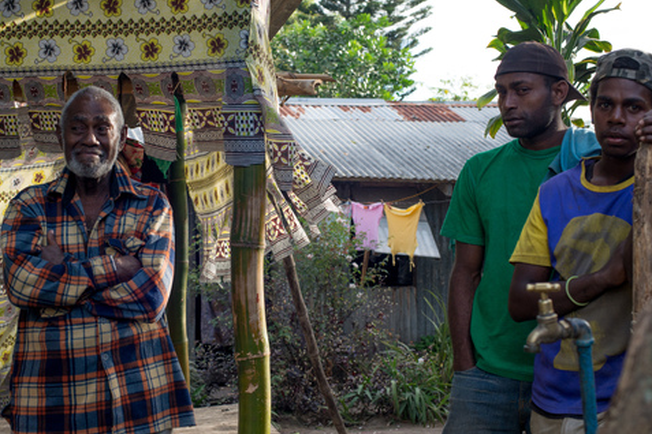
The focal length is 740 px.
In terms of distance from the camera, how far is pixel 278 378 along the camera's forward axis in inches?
335

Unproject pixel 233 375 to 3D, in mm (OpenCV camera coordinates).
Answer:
(-1122, 1918, 8956)

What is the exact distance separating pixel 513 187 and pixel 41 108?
236 cm

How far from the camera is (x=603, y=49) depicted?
6.66 metres

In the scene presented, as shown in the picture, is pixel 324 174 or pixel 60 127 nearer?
pixel 60 127

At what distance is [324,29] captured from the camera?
2232 cm

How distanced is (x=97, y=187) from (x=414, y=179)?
348 inches

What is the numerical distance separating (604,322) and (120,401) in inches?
62.5

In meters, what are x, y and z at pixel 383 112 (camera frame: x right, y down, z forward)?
(1.21, -2.20, 15.58)

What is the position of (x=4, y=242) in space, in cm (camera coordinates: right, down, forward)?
(-116, 9, 264)

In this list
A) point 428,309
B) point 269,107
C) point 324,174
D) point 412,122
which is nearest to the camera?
point 269,107

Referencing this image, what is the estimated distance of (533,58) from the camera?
2.67m

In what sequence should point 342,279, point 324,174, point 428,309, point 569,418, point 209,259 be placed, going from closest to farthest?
point 569,418, point 324,174, point 209,259, point 342,279, point 428,309

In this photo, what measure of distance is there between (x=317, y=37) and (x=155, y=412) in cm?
1983

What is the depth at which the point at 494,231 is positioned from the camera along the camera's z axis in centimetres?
268

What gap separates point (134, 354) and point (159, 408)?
0.21 m

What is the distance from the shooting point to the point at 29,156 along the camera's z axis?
17.3 feet

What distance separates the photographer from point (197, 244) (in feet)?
33.2

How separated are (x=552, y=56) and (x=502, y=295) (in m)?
0.89

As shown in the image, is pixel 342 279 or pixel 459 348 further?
pixel 342 279

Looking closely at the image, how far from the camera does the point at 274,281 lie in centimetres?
932

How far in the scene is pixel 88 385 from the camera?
255cm

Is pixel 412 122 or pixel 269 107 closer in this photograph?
pixel 269 107
